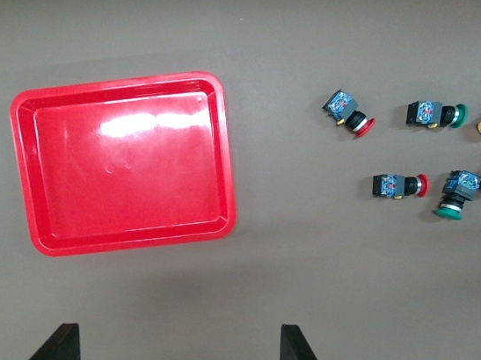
From the hand's current position, the red tray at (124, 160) is to the left.
To aim directly at the red tray, the end effector must shift, in its own camera frame, up.
The distance from the camera to the red tray is 55.8 cm.
